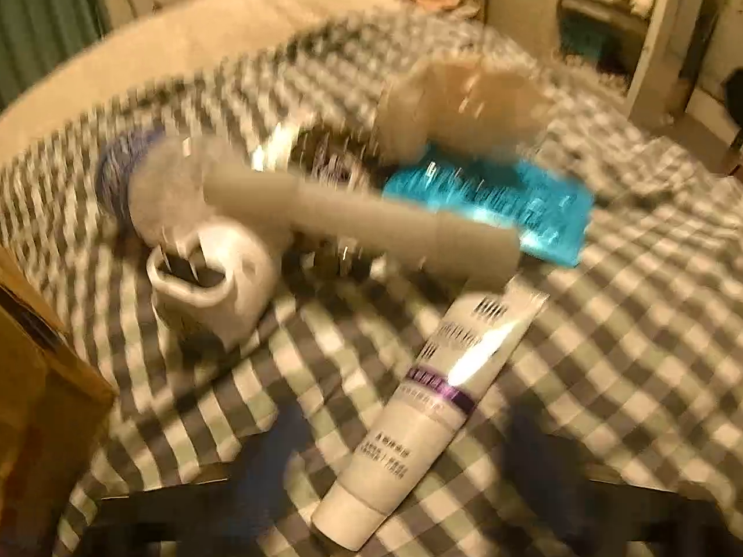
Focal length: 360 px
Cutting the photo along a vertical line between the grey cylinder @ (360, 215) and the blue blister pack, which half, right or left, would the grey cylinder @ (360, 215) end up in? left
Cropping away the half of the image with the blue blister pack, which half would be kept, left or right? left
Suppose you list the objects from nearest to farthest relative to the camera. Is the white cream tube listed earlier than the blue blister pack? yes
